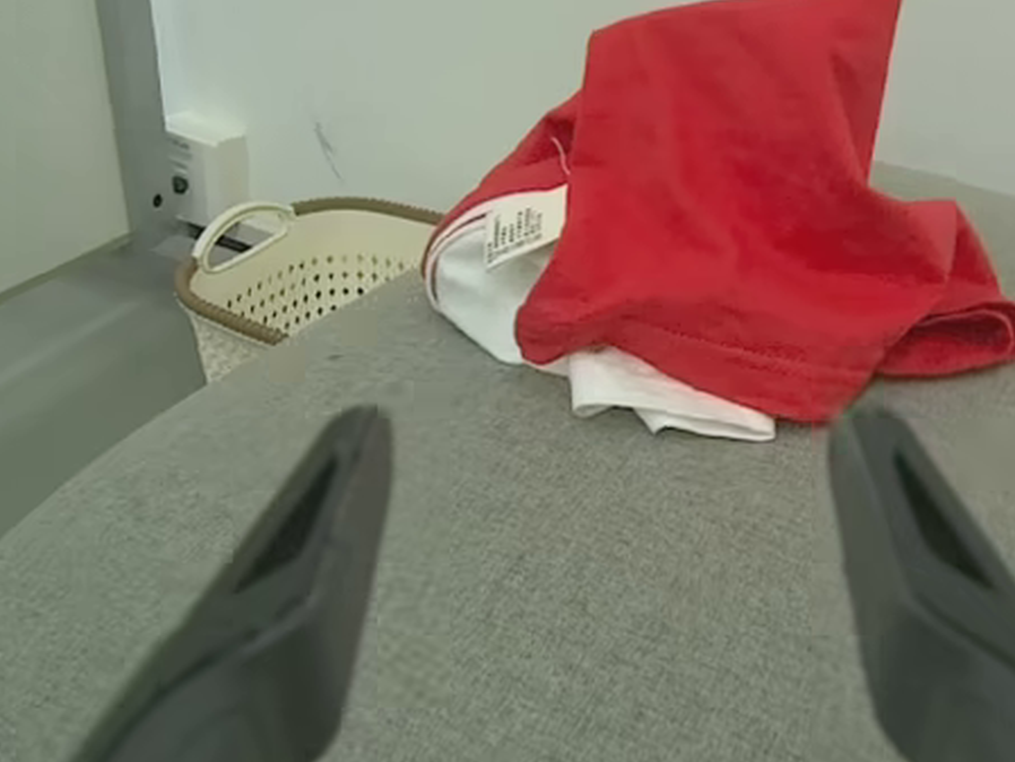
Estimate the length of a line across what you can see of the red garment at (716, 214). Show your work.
Actual span ≈ 13.1 cm
Edges: (637, 17), (798, 418)
Span in pixels = √((798 - 637)² + (418 - 17)²) = 432 px
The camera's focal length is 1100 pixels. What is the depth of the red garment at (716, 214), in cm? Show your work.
Distance from the camera = focal length · actual span / span in pixels = 1100 · 13.1 / 432 = 33.4 cm
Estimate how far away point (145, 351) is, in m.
0.922
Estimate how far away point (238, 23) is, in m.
0.913
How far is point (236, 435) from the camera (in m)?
0.325
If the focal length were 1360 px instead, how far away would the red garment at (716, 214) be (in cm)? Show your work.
Distance from the camera = focal length · actual span / span in pixels = 1360 · 13.1 / 432 = 41.2 cm
